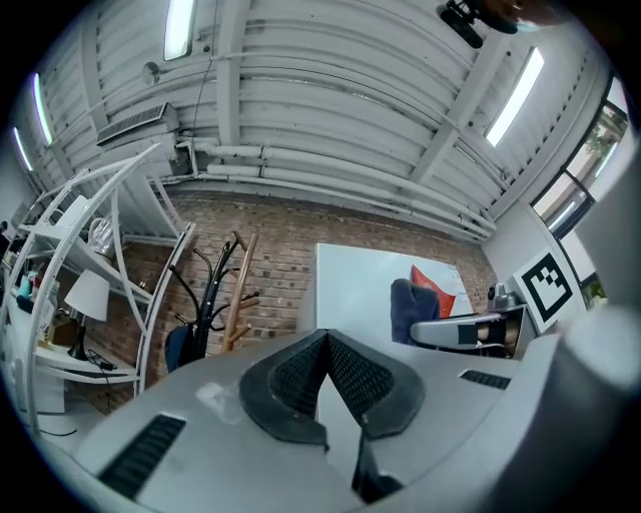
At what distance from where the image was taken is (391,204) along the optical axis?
4.698 feet

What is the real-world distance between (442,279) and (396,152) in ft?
4.980

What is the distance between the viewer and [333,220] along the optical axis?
1.325 meters

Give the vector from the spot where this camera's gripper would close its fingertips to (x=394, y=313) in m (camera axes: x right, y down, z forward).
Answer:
(0.084, 0.022, 0.073)

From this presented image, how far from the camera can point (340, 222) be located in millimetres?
1333

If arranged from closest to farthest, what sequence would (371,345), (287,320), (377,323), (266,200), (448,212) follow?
(371,345) → (377,323) → (287,320) → (266,200) → (448,212)

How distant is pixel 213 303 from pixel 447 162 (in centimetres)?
241.7

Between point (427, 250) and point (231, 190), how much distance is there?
2068mm

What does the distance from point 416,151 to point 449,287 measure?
1.616 meters

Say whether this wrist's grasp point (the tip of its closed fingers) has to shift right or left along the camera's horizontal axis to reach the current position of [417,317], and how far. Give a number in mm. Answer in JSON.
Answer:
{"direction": "right", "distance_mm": 108}

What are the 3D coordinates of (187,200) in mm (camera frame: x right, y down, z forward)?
(-1251, -510, 1079)

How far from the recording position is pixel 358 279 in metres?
0.311

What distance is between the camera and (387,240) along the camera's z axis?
1.356 m

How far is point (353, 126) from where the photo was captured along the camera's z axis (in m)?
1.125

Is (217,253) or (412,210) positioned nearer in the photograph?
(217,253)

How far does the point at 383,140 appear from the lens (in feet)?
3.994

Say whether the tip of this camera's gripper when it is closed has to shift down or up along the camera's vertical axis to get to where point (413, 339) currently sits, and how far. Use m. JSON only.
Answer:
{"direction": "down", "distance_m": 0.047}

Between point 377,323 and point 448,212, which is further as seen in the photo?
point 448,212

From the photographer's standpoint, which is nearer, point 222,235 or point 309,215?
point 222,235

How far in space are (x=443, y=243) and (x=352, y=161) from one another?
1484 mm

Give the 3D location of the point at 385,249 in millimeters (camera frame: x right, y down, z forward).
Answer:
(539, -54, 1280)

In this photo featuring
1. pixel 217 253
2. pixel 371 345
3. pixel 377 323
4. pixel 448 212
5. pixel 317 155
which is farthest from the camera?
pixel 448 212

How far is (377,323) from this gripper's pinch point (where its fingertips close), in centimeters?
19.6

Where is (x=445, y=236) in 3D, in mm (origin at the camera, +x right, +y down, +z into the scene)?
(1656, -262, 1744)

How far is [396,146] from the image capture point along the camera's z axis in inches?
49.55

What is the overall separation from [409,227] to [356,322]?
5.491 ft

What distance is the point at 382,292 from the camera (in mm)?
306
